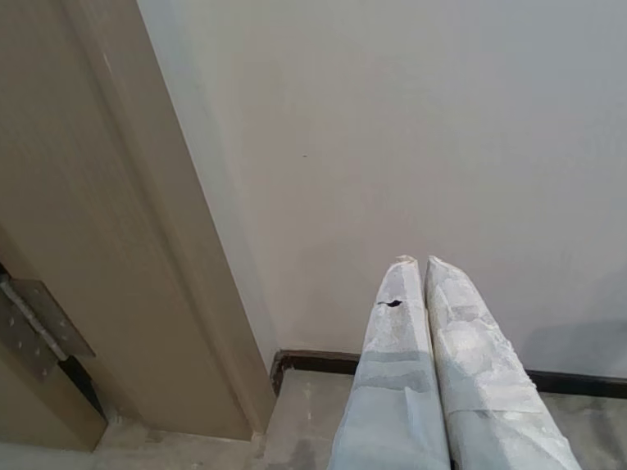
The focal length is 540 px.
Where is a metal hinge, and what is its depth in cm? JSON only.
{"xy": [23, 314], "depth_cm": 71.6}
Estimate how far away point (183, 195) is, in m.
0.568
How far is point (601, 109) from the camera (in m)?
0.553
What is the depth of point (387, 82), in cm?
56.5
